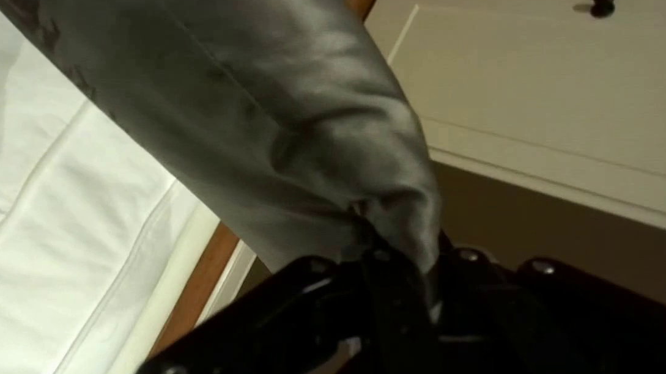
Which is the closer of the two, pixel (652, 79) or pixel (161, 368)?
pixel (161, 368)
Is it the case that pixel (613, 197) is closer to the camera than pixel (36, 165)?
No.
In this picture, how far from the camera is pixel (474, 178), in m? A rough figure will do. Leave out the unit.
1.8
